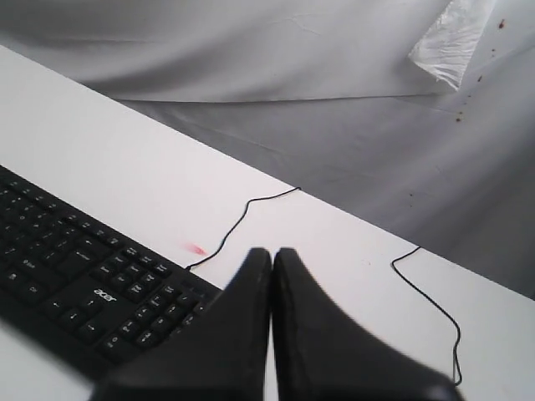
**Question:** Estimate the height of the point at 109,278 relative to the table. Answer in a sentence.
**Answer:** Relative to the table, the height of the point at 109,278 is 2.4 cm.

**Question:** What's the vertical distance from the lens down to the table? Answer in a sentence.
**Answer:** The lens's height over the table is 31.8 cm.

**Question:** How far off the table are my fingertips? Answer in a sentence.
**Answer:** The fingertips are 23.7 cm off the table.

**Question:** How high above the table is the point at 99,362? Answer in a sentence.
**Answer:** Measured up from the table, the point at 99,362 is at 1.9 cm.

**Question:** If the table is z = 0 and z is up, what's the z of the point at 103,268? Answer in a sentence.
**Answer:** The point at 103,268 is 2.6 cm above the table.

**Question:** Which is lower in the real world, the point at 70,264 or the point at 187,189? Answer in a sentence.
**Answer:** The one that's lower is the point at 187,189.

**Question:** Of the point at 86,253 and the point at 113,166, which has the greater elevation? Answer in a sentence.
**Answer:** Of the point at 86,253 and the point at 113,166, the point at 86,253 is higher.

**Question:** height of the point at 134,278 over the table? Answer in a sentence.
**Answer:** Measured up from the table, the point at 134,278 is at 2.6 cm.

